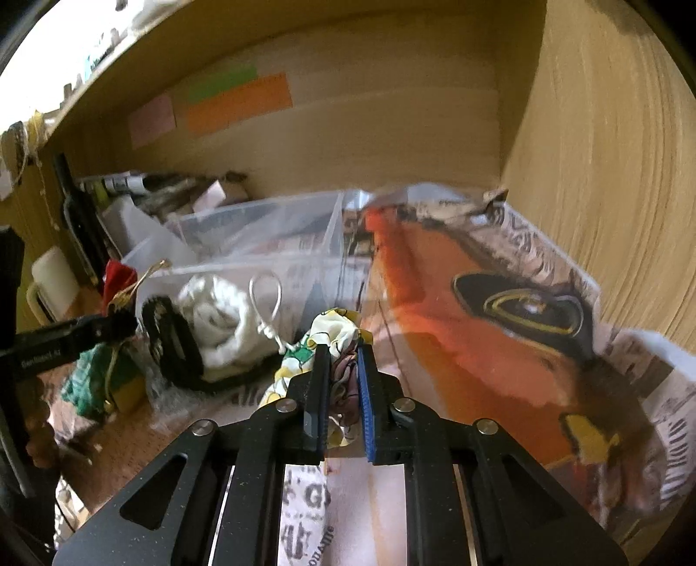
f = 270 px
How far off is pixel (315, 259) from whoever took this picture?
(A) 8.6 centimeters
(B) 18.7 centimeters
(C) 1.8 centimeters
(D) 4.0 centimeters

B

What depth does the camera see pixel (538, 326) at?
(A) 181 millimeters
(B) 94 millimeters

A

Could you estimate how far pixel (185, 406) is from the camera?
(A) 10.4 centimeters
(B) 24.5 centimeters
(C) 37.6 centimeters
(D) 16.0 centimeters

D

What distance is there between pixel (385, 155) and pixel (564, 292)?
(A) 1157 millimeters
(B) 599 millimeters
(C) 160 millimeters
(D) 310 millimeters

D

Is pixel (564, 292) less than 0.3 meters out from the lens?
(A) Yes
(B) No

A

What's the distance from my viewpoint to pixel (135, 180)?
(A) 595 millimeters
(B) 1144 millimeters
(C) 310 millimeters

C

